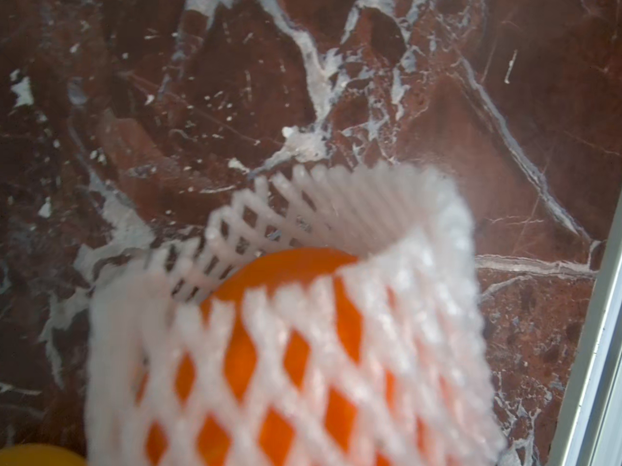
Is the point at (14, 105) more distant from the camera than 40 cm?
No.
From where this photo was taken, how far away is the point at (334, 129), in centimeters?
16.7 cm.
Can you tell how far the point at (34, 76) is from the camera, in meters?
0.150 m or so.
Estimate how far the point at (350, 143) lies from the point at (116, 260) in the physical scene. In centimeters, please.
Best guess: 12.7 cm.
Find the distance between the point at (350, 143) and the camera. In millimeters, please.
Looks like 168 mm.
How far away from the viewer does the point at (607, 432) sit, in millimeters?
Roughly 186 mm from the viewpoint.
